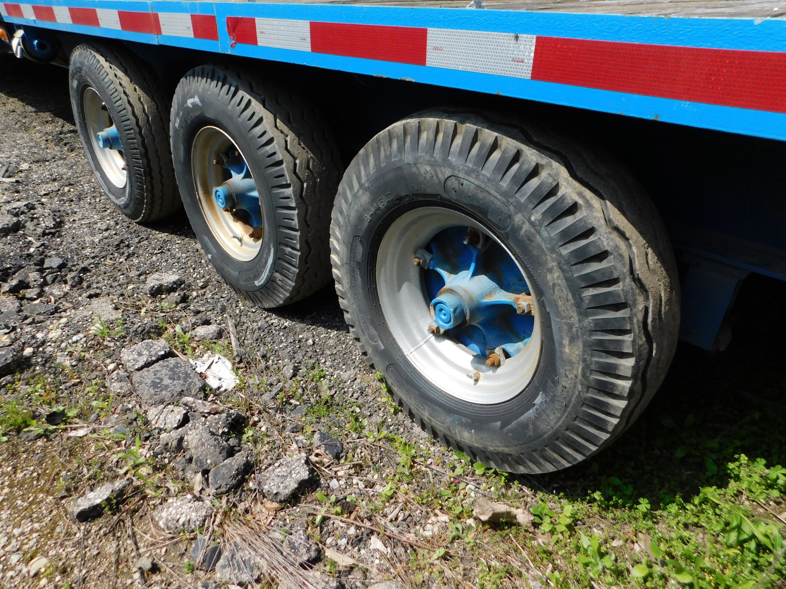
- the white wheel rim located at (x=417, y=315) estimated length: 0.4 meters
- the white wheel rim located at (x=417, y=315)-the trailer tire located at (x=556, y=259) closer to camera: The trailer tire
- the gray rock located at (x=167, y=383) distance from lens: 1.6 meters
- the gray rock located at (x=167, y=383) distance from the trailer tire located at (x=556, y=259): 1.0 meters
